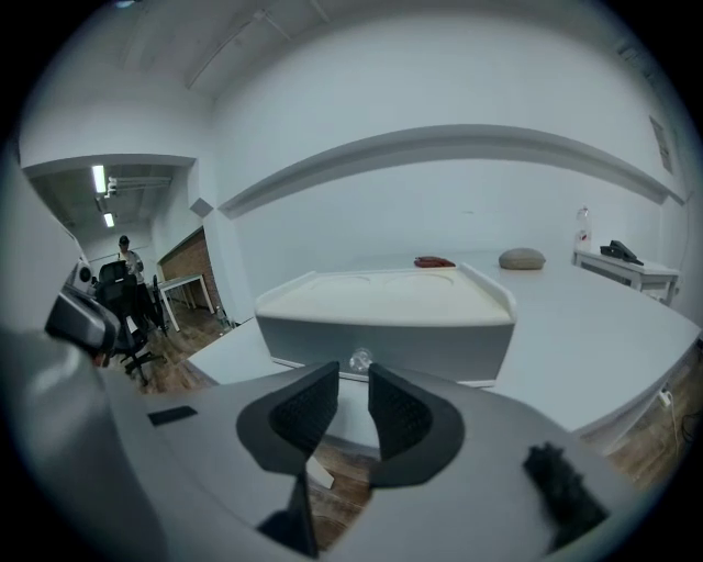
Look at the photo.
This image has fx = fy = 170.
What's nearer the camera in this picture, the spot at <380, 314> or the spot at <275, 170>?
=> spot at <380, 314>
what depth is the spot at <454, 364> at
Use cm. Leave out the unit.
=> 10.9
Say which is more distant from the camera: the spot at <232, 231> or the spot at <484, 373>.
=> spot at <232, 231>
